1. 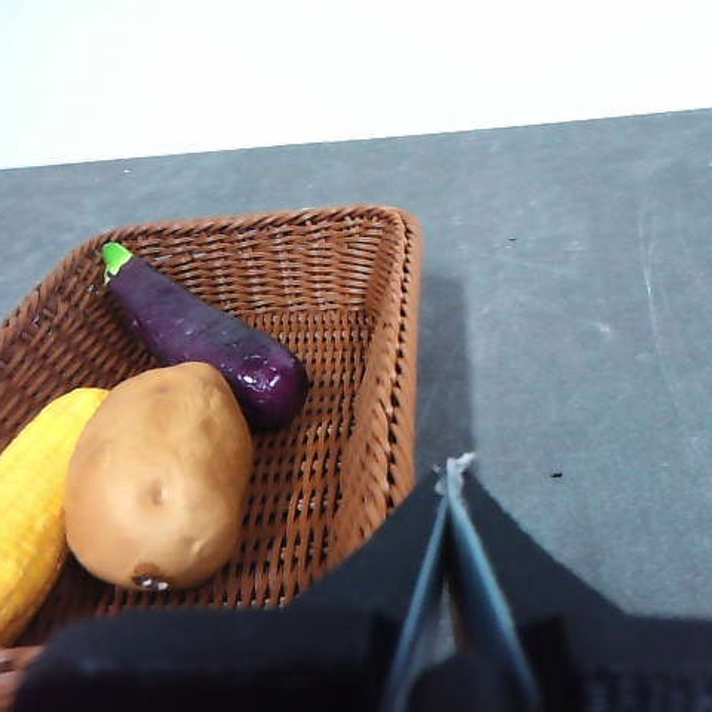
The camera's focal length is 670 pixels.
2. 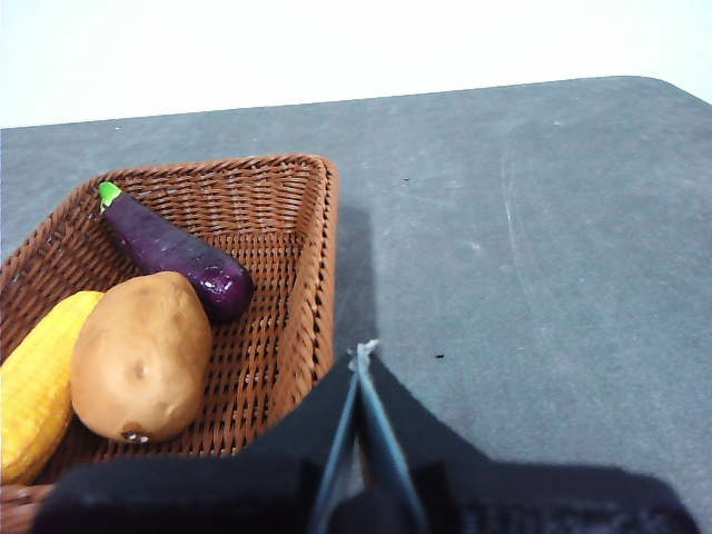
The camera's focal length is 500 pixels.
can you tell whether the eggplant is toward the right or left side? left
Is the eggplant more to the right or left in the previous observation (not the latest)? left
